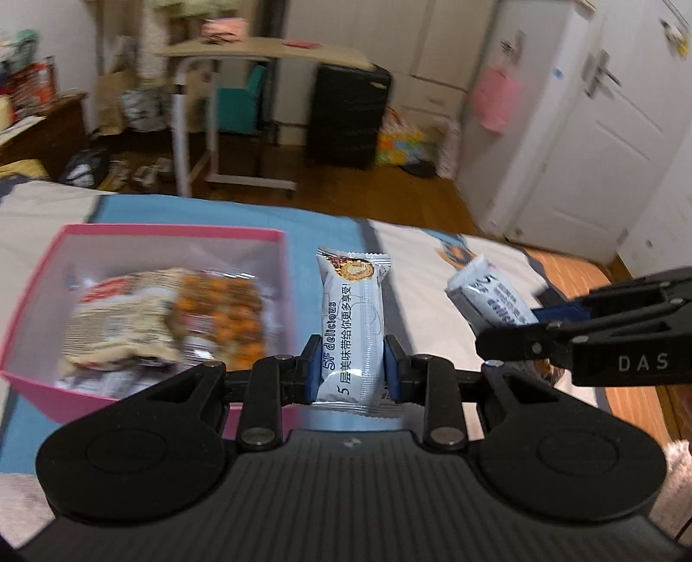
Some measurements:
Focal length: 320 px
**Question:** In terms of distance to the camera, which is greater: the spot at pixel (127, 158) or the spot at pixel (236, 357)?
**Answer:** Seen from the camera, of the spot at pixel (127, 158) and the spot at pixel (236, 357) the further one is the spot at pixel (127, 158).

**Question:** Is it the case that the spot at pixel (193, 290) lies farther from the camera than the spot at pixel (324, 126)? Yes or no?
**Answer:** No

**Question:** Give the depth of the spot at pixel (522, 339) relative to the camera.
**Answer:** The picture puts the spot at pixel (522, 339) at a depth of 13.7 centimetres.

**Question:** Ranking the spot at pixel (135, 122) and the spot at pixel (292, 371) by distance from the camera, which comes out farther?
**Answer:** For the spot at pixel (135, 122) versus the spot at pixel (292, 371), the deeper object is the spot at pixel (135, 122).

